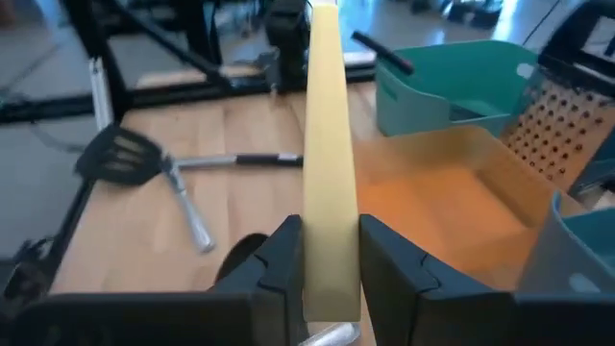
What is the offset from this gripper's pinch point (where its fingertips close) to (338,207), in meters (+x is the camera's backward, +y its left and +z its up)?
(0.006, -0.001, 0.008)

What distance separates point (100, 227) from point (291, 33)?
0.460 meters

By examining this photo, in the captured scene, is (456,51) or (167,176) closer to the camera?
(167,176)

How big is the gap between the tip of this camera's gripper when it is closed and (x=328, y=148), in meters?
0.030

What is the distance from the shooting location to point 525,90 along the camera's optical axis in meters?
0.372

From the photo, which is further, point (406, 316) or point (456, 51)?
point (456, 51)

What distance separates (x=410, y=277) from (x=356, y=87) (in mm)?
670

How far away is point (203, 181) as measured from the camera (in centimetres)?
47.0

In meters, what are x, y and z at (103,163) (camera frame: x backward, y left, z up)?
(-0.447, 0.292, 0.016)

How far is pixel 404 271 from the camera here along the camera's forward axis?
0.067 metres

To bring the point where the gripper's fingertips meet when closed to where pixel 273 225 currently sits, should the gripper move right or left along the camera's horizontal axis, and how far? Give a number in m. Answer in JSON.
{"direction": "left", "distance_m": 0.051}

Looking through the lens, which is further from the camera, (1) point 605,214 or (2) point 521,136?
(2) point 521,136

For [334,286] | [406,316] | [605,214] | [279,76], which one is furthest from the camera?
[279,76]

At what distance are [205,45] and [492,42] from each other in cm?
87.5

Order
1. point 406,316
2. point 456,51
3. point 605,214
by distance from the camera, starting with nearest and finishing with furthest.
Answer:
point 406,316, point 605,214, point 456,51

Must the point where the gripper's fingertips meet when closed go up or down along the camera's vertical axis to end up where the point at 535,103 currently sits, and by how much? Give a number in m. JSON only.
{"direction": "up", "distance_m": 0.102}

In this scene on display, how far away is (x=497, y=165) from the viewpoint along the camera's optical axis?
424 millimetres

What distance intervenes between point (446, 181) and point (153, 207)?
420mm

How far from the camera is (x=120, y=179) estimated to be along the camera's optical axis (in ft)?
1.467

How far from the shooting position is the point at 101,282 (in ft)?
1.126

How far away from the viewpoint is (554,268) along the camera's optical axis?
24.7cm

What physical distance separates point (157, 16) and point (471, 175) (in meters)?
1.032

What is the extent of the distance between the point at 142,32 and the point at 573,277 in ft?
2.239

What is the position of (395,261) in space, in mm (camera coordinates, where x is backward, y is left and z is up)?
(-72, -21, -20)

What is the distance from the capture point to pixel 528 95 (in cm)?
36.7

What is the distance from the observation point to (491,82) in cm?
58.7

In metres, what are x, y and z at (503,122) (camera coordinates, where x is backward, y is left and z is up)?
(-0.428, -0.275, 0.073)
